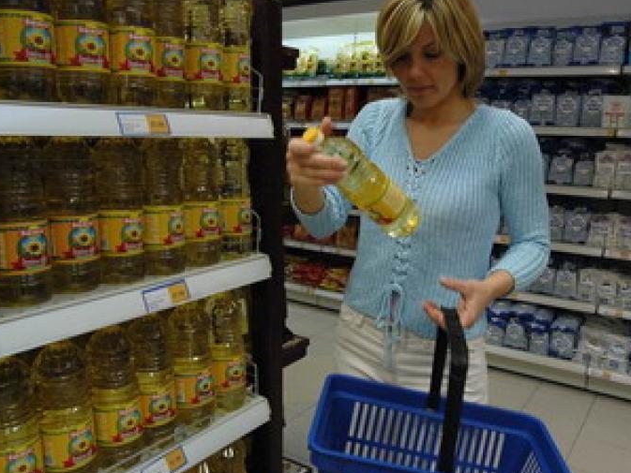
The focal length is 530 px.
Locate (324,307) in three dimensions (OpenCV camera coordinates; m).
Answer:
(0.09, 0.65, 4.86)

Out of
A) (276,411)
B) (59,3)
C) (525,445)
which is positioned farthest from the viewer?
(276,411)

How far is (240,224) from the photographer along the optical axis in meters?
1.50

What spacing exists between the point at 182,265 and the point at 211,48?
54 cm

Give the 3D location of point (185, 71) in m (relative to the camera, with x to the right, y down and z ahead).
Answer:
(-0.32, -0.40, 1.32)

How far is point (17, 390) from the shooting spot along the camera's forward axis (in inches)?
44.9

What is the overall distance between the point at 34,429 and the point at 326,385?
586 millimetres

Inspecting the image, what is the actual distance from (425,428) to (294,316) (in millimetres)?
3691

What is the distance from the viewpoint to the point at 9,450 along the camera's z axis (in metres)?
1.04

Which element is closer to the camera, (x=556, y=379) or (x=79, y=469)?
(x=79, y=469)

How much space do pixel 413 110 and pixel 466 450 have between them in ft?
2.61

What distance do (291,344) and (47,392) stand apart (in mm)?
1209

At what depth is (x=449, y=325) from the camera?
85cm

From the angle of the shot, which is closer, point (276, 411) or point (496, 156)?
point (496, 156)

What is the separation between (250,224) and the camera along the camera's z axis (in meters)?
1.53

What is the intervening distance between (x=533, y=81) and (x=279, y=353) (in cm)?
289

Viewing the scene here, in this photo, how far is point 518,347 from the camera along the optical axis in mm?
3519

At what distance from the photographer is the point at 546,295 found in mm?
3514

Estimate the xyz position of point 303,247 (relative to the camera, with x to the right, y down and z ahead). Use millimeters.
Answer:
(-108, 103, 4934)

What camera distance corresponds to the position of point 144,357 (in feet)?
4.38

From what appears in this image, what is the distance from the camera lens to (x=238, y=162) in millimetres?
1550

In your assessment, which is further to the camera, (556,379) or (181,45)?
(556,379)

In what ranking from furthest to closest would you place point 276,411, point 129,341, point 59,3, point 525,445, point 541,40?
point 541,40
point 276,411
point 129,341
point 59,3
point 525,445
